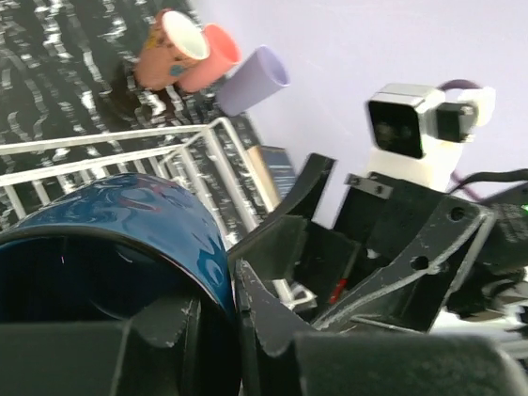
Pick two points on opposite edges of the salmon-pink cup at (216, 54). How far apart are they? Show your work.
Physical size ~ 10.7 cm
Edge pixels: (199, 89), (227, 33)
Size in the image = sqrt((227 - 199)**2 + (89 - 33)**2) = 63 px
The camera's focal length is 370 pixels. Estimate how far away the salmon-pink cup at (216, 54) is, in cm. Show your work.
Depth = focal length * physical size / size in the image = 370 * 10.7 / 63 = 62.8 cm
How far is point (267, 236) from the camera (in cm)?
25.8
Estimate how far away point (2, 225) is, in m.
0.359
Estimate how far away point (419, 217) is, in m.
0.221
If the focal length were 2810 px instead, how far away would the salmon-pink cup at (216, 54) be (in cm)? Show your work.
Depth = focal length * physical size / size in the image = 2810 * 10.7 / 63 = 477.3 cm
